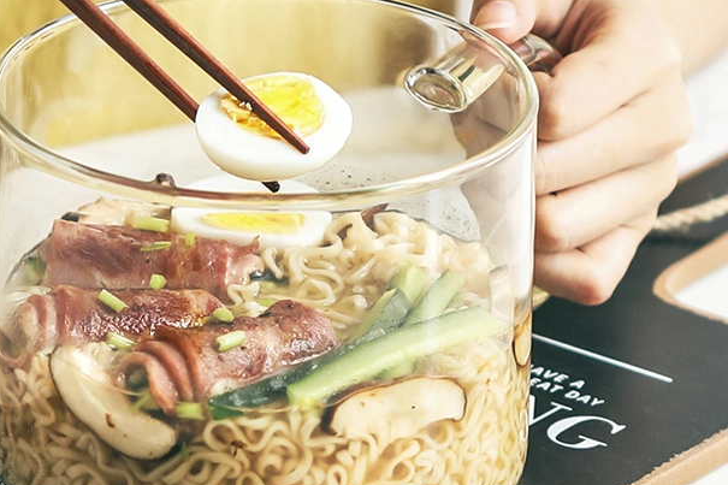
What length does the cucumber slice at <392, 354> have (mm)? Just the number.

68

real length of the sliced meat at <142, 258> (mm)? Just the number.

70

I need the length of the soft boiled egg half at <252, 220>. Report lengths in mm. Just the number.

48

